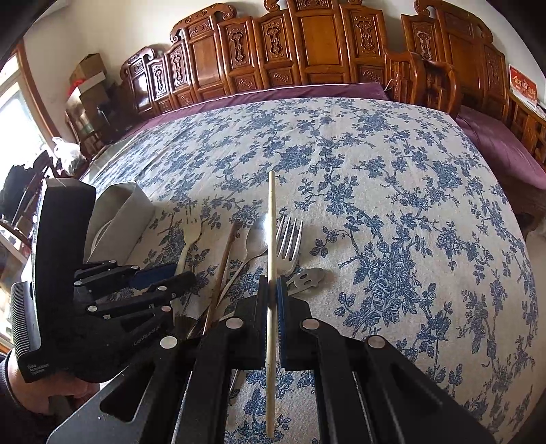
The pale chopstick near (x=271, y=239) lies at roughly 0.155 meters from the camera.
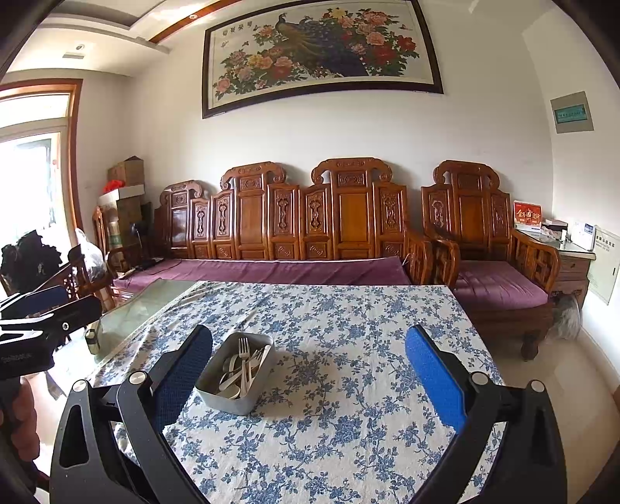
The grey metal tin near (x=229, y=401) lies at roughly 0.364 meters from the camera.
